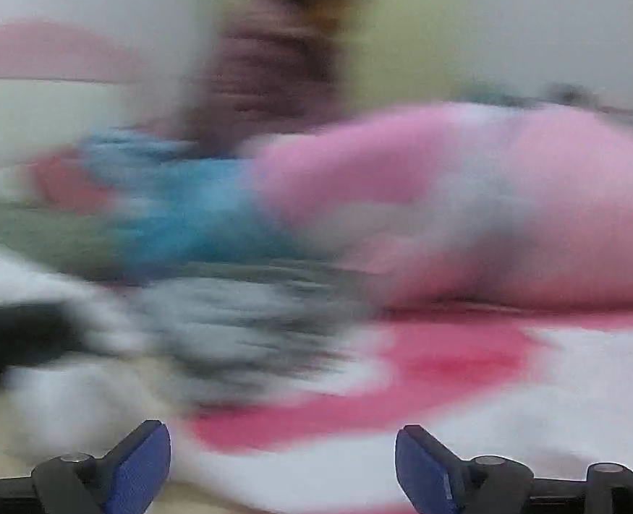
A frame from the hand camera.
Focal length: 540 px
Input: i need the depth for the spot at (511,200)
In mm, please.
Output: 648
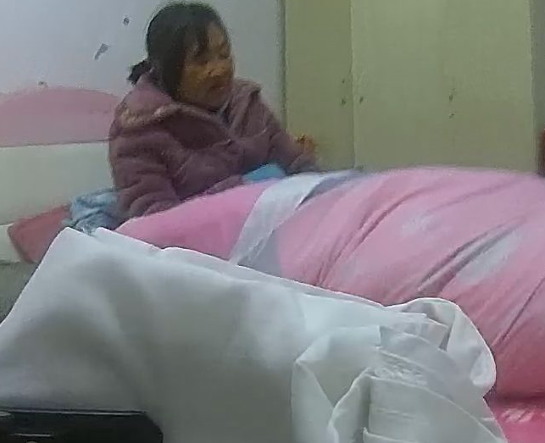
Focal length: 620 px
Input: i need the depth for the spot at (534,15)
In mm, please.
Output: 2043
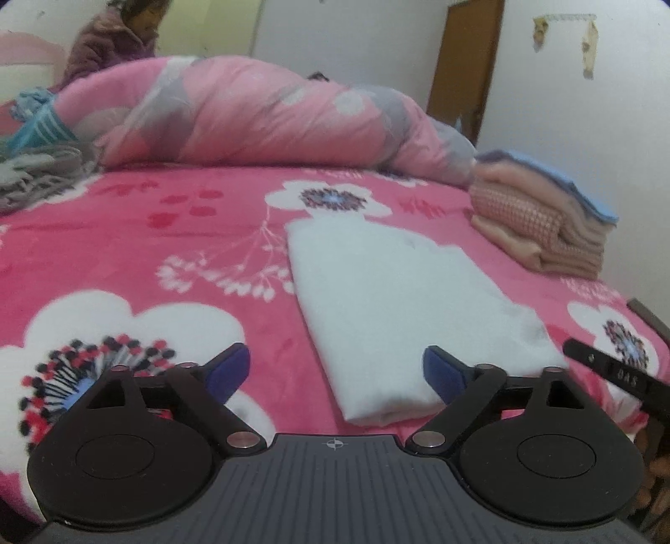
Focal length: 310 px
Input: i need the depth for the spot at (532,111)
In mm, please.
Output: 1350
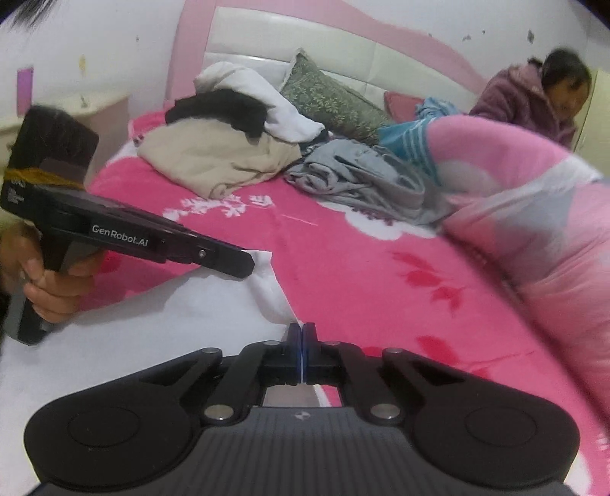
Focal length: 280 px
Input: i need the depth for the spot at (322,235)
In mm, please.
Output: 401
